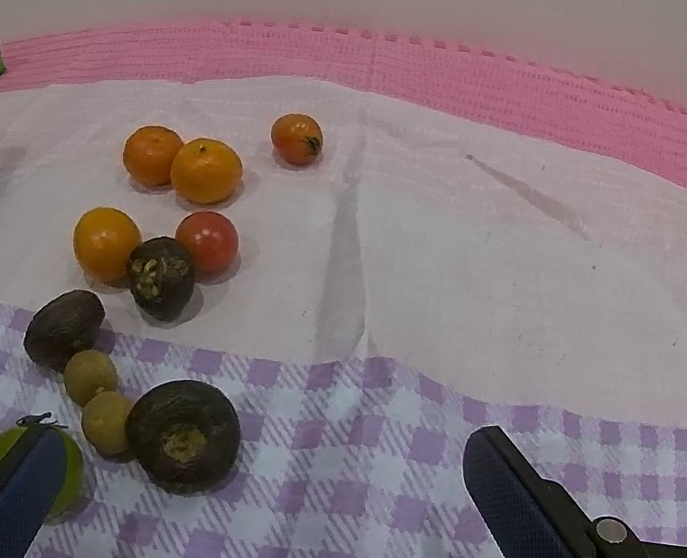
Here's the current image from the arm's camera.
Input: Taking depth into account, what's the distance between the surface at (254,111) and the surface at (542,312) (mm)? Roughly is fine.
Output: around 239 millimetres
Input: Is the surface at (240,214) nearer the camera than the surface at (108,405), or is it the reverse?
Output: the surface at (108,405)
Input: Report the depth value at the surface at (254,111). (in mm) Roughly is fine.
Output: around 327 millimetres
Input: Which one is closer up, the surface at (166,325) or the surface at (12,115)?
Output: the surface at (166,325)
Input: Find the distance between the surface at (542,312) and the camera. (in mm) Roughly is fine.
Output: around 231 millimetres
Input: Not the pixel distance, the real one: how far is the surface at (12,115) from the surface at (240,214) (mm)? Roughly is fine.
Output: around 265 millimetres
